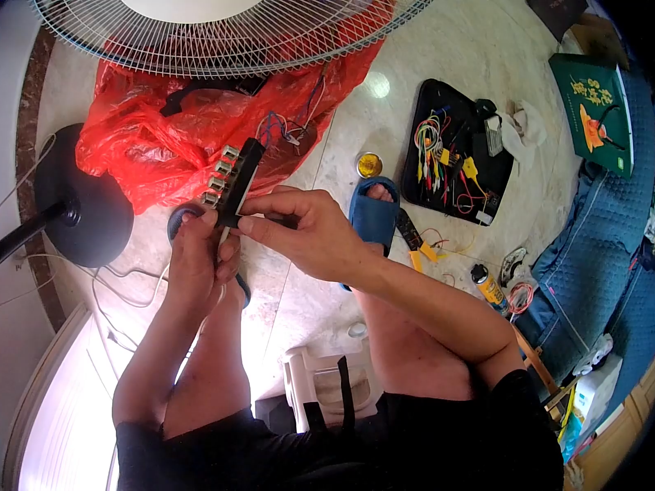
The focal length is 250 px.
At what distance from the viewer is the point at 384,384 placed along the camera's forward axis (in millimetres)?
308

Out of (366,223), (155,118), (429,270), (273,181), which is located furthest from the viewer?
(429,270)

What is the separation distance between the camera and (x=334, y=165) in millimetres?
487

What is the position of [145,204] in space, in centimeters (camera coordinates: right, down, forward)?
(-28.8, -7.0, 31.8)

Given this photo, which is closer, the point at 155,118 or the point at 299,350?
the point at 155,118

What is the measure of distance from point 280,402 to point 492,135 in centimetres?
114.5

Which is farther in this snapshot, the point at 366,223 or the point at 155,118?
the point at 366,223

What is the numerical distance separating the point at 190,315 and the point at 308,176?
1.157 feet

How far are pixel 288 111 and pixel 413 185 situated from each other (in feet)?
1.053

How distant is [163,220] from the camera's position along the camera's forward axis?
46.3 cm

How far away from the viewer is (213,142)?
309 mm

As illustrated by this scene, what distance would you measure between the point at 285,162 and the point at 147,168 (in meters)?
0.228

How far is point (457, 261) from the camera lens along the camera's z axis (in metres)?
0.681

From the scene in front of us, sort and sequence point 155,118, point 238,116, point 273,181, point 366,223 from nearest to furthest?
point 155,118, point 238,116, point 273,181, point 366,223

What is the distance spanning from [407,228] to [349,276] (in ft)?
1.309

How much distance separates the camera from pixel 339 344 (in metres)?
0.746

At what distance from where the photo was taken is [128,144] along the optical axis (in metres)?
0.255

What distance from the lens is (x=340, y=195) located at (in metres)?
0.520

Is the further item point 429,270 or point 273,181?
point 429,270

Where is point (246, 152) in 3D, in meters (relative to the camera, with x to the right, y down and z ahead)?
(-0.073, -0.088, 0.212)

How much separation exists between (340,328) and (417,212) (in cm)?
38.8

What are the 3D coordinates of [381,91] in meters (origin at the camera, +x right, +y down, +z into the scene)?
(0.116, -0.306, 0.426)

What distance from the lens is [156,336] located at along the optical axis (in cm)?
21.9
